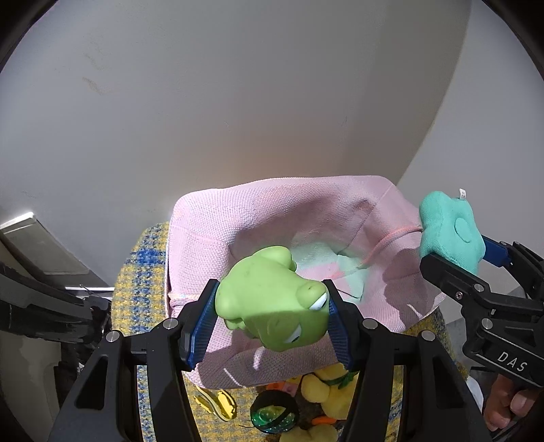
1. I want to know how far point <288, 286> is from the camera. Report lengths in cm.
9.4
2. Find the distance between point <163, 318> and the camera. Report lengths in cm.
27.4
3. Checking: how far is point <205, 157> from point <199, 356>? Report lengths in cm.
29.5
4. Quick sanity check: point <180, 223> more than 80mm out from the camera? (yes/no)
Yes
